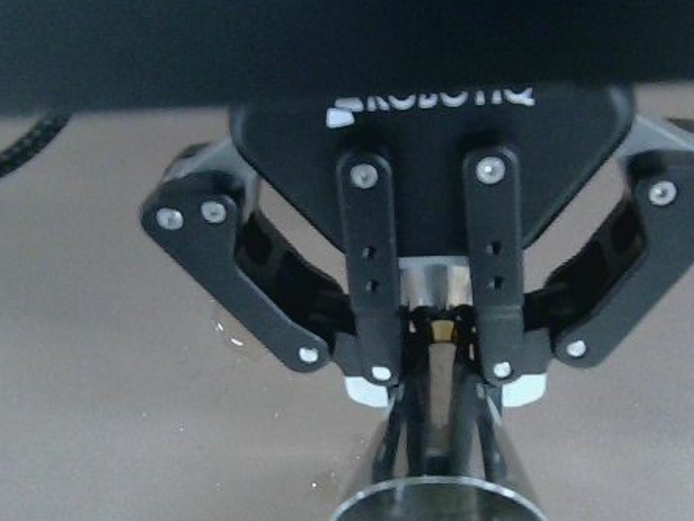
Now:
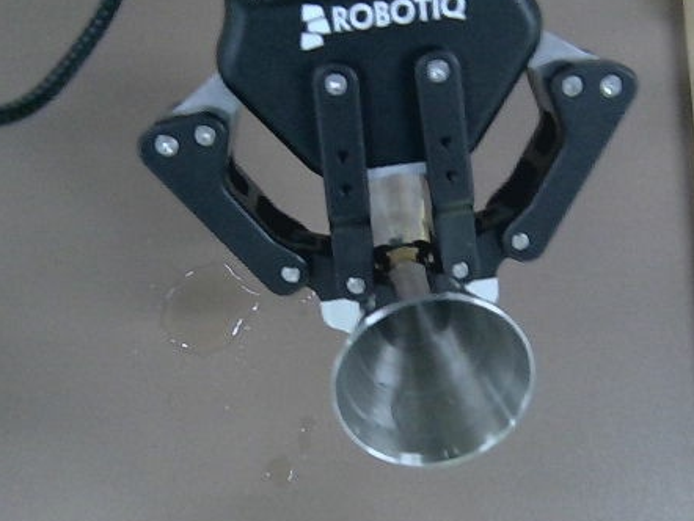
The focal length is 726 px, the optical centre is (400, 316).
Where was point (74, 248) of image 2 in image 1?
[126, 229]
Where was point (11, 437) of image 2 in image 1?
[59, 420]
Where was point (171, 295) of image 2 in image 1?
hidden
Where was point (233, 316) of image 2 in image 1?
hidden
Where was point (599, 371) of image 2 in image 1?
[692, 418]
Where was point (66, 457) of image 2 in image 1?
[111, 447]
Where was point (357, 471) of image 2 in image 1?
hidden
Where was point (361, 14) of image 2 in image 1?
[406, 109]
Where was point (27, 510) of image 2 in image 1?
[72, 495]
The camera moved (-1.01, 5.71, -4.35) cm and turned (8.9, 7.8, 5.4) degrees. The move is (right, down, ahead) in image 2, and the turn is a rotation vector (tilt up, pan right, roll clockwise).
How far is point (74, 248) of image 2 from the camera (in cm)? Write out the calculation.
In image 1: (126, 229)
Lens distortion: small
Without the rotation = (126, 229) rotated by (-8.9, -7.8, -5.4) degrees = (5, 373)
Parallax in y = 373 - 248 = 125 px
Pixels from centre = 373 - 316 = 57 px
Depth = (focal length · move down - pixels from centre · move ahead) / parallax = (726 · 5.71 - 57 · (-4.35)) / 125 = (4145.46 - (-247.95)) / 125 = 4393.41 / 125 = 35.1 cm
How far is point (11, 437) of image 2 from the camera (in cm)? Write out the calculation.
In image 1: (59, 420)
Lens distortion: small
Without the rotation = (59, 420) rotated by (-8.9, -7.8, -5.4) degrees = (-70, 593)
Parallax in y = 593 - 437 = 156 px
Pixels from centre = 593 - 316 = 277 px
Depth = (focal length · move down - pixels from centre · move ahead) / parallax = (726 · 5.71 - 277 · (-4.35)) / 156 = (4145.46 - (-1204.95)) / 156 = 5350.41 / 156 = 34.3 cm
